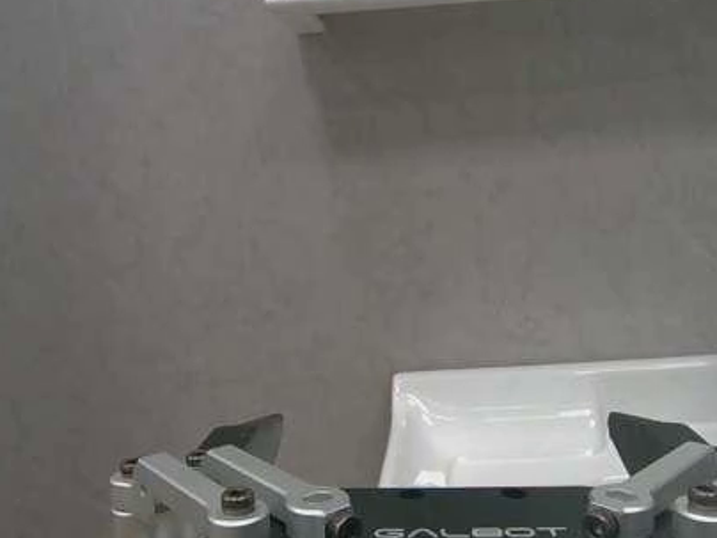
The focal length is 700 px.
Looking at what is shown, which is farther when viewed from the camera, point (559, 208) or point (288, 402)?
point (288, 402)

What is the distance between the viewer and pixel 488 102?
69.4 centimetres

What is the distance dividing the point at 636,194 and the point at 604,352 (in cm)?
17.0

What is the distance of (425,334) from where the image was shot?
0.746m

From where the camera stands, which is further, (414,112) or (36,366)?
(36,366)

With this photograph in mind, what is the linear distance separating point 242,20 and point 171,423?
0.447 meters

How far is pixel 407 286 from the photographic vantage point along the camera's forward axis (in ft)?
2.424

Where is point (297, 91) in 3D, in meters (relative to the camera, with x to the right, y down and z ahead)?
(-0.061, -0.182, 0.720)

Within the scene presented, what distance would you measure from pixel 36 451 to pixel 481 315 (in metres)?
0.536

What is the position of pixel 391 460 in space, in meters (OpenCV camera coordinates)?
(0.030, 0.167, 0.608)

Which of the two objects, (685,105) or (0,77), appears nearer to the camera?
(685,105)

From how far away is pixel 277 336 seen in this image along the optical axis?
0.770m

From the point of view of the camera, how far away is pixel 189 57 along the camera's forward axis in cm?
73.0

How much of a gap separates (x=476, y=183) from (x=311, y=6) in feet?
0.780

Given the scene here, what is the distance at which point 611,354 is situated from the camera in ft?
2.371

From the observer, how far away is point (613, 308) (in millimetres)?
715

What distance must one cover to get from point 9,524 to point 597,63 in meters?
0.842

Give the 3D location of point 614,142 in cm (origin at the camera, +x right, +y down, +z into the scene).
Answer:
(26.0, -12.8, 68.6)

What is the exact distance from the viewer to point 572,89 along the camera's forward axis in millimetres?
682

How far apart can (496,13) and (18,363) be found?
2.115 feet

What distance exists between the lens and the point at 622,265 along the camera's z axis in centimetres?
70.6
